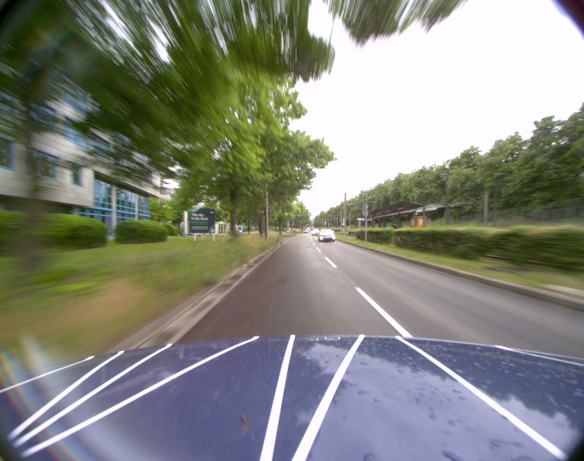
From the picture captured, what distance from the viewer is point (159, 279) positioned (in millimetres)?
4961

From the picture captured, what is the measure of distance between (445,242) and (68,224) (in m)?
19.5

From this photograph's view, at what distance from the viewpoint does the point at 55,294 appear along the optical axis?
290cm

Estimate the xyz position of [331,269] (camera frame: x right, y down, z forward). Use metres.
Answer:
(1.55, 1.47, 8.30)

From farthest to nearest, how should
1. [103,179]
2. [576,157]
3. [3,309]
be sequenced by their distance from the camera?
1. [576,157]
2. [103,179]
3. [3,309]

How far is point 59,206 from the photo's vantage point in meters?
17.3

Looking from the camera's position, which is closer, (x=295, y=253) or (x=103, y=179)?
(x=103, y=179)

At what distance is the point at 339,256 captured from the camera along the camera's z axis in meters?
11.8

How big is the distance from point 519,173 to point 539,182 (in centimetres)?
333

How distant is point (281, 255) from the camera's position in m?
13.7

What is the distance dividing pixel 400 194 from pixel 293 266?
7228cm

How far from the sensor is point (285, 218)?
4490 centimetres

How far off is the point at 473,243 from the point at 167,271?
10.7 m

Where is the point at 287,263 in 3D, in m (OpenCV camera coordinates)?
(-0.28, 1.53, 10.24)

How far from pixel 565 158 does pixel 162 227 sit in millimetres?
51555

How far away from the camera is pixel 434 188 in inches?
2076

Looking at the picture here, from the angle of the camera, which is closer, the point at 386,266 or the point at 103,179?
the point at 103,179

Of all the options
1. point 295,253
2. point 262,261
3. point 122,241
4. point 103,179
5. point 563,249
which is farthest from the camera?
point 122,241

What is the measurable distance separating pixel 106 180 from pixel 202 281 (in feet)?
10.2

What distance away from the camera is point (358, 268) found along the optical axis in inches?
327

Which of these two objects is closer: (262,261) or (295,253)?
(262,261)

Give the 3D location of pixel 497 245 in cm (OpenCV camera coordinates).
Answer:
(711, 43, 714)

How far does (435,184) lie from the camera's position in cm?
5456
